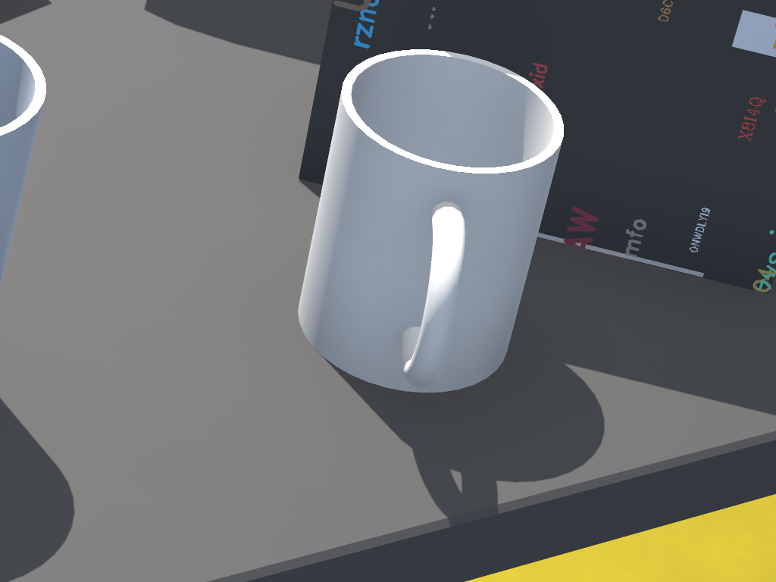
- The point at column 283, row 21 and the point at column 599, row 239: distance? Give it in centimetres. Number only.
= 17.2
- Can you tell how far the point at column 283, row 21 is from the camera? Give it in centimetres. Number only.
= 96.1
- Can you see whether the point at column 117, row 111 or the mug at column 427, row 219 is farther from the camera?
= point at column 117, row 111
- how far away is the point at column 608, row 403 from the camera in this shot
Give it in centimetres. Number only.
= 80.0
- distance camera the point at column 338, row 180
Give it in centimetres. Number only.
= 76.4
